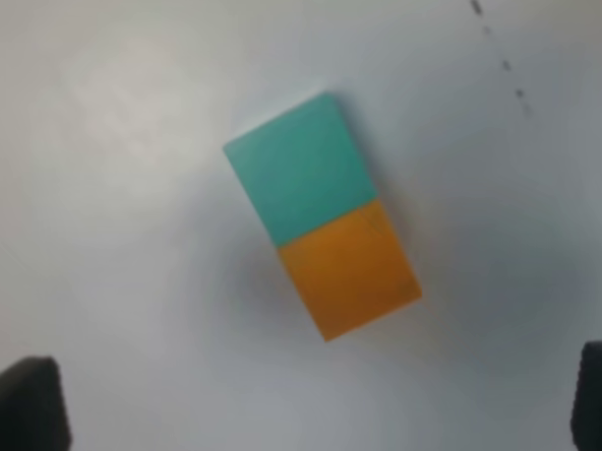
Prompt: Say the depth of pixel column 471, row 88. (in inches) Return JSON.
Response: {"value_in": 9.5}

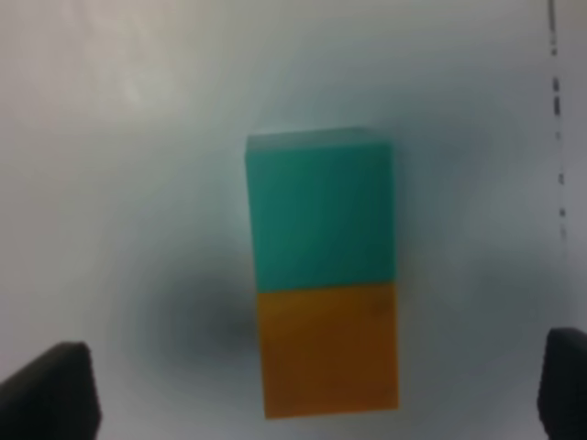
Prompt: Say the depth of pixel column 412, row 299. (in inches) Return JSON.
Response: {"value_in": 8.1}

